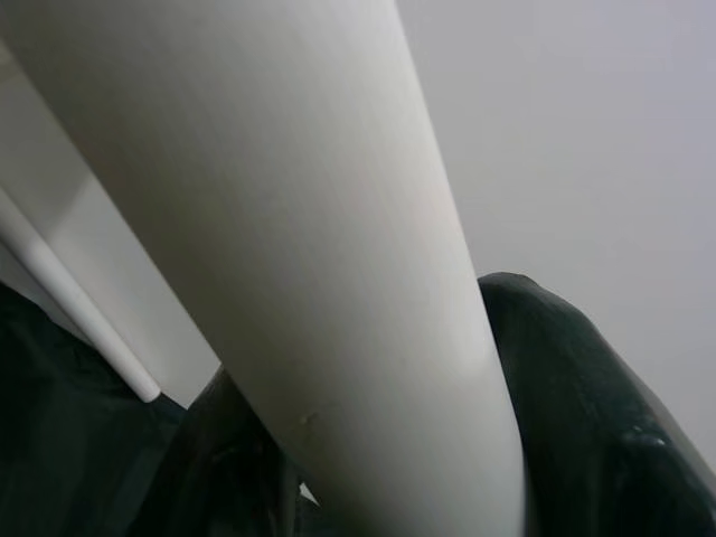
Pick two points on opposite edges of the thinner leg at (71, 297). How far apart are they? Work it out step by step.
True size ≈ 3.7 cm
Opposite edges: (59, 307), (82, 289)
Size in pixels = √((82 − 59)² + (307 − 289)²) = 29 px
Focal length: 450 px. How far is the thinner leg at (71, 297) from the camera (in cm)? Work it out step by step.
Distance from the camera = focal length × true size ÷ size in pixels = 450 × 3.7 ÷ 29 = 57.4 cm
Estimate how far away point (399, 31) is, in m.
0.06
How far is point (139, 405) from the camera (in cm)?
60.8
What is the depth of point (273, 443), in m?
0.06
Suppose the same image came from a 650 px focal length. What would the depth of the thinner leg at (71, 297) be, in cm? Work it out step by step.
Distance from the camera = focal length × true size ÷ size in pixels = 650 × 3.7 ÷ 29 = 82.9 cm
